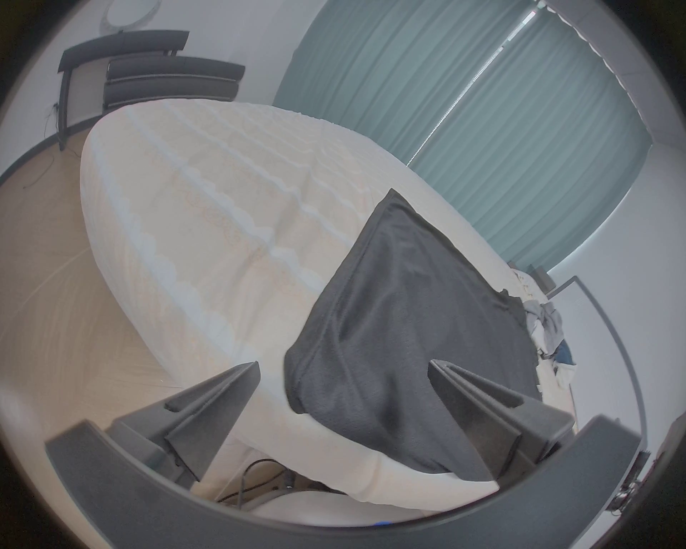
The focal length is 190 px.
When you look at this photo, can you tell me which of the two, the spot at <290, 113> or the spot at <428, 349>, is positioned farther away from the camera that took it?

The spot at <290, 113> is further.

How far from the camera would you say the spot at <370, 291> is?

The camera is 16.8 cm from the spot at <370, 291>.

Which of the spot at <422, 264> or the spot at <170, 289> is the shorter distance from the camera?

Looks like the spot at <170, 289>.

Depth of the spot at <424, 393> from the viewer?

It's about 13.0 cm away.

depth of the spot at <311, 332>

The depth is 11.9 cm.

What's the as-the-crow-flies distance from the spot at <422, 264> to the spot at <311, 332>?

About 20.0 cm, straight-line.

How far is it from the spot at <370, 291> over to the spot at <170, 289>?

Straight line: 15.5 cm.

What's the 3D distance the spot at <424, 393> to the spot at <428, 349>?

They're about 4.5 cm apart.

